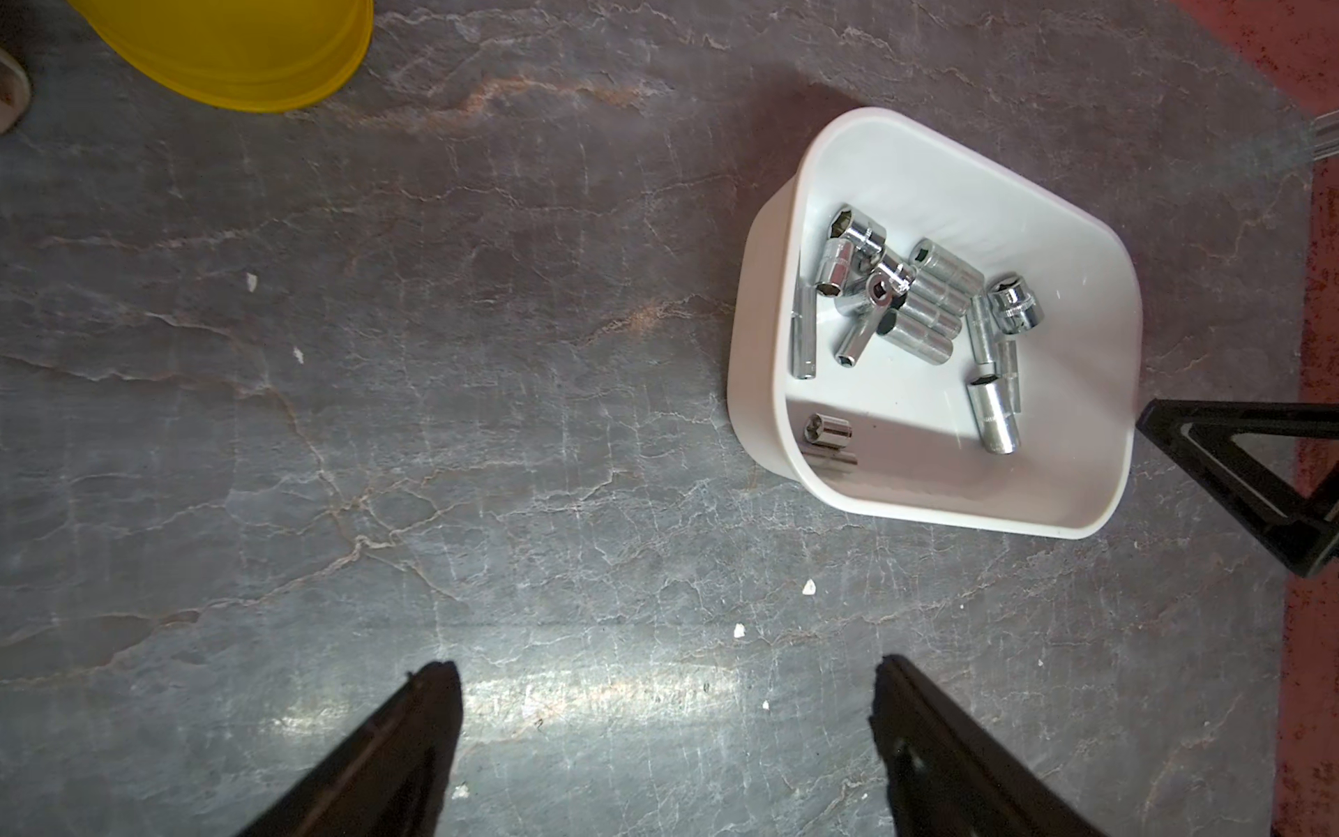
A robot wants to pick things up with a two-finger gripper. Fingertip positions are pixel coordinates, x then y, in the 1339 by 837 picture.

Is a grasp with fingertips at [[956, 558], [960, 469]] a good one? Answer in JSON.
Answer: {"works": true}

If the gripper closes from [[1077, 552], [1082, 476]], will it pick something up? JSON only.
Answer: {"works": false, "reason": "finger_hits_object"}

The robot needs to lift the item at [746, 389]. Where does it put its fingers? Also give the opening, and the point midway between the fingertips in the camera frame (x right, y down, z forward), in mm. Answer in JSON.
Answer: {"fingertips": [[911, 545], [920, 472]], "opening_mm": 38, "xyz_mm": [138, 48, 259]}

